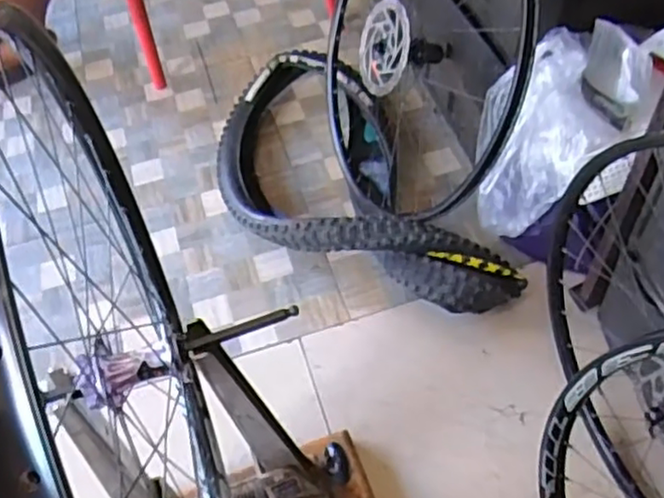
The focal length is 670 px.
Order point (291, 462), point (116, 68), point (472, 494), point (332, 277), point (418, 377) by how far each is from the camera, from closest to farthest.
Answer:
point (291, 462) → point (472, 494) → point (418, 377) → point (332, 277) → point (116, 68)

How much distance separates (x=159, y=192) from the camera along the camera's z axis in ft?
4.61

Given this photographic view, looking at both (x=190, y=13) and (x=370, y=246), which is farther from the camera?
(x=190, y=13)

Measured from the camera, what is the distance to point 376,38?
113.8cm

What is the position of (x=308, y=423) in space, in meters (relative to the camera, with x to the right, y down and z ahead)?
(-0.038, 0.288, 1.106)

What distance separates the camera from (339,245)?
112.2cm

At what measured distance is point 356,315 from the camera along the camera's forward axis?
3.929ft

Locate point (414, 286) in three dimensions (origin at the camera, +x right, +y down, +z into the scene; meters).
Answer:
(0.139, 0.062, 1.124)

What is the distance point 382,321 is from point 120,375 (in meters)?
0.67

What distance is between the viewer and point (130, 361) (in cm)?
55.2

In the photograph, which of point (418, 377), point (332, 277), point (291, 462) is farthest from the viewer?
point (332, 277)

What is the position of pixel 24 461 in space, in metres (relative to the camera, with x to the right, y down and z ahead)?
(-0.129, 0.089, 0.281)

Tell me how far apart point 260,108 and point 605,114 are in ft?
2.45

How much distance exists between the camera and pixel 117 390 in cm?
55.4

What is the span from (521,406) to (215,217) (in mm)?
683

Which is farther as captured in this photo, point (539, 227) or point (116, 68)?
point (116, 68)

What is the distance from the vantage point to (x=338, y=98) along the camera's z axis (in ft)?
4.67

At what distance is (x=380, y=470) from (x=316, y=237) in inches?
15.29

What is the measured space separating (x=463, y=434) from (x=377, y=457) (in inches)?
5.47

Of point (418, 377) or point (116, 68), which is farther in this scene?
point (116, 68)

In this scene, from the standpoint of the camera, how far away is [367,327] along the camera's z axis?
1160 mm

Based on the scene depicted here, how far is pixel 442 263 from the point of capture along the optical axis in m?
1.12

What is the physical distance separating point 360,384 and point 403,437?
0.357 ft
